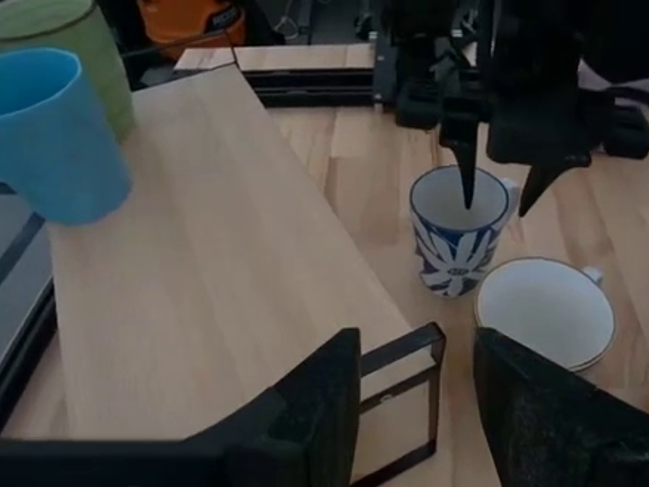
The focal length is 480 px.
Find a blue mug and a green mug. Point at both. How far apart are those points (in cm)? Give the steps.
Blue mug: at (18, 113), depth ≈ 28.1 cm
Green mug: at (18, 24), depth ≈ 35.1 cm
Gap in the image plane ≈ 10.4 cm
Depth gap = 35.1 − 28.1 = 7.0 cm
Total distance = √(gap in the image plane² + depth gap²) = √(10.4² + 7.0²) = 12.5 cm
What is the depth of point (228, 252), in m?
0.321
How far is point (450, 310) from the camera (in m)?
0.466
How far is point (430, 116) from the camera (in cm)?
34.4
